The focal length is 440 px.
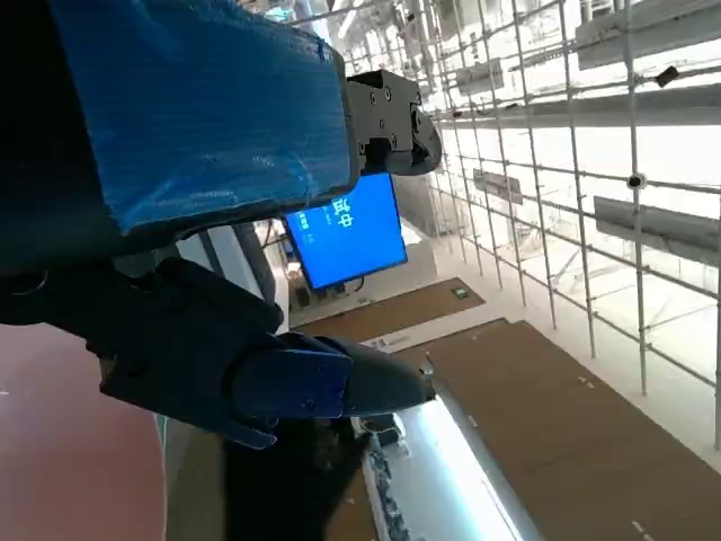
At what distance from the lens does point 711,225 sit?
2.337 metres

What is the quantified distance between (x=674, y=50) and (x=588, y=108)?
2.063ft

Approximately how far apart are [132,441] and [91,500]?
4.1cm

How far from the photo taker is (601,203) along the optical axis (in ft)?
10.197

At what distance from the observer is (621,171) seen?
9.400ft

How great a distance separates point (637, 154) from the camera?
263.7 centimetres

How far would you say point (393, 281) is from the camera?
5.249 meters

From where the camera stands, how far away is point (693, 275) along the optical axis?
264.5 centimetres

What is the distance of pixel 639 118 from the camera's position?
8.008 feet

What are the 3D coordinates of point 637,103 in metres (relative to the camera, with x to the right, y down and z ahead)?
(1.554, -0.951, 2.444)

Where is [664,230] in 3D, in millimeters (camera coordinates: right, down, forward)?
(1839, -258, 2638)

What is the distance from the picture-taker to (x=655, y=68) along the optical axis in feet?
7.758

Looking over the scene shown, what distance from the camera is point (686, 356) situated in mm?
2790

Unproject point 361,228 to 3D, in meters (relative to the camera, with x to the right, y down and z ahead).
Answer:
(0.006, -0.143, 1.403)
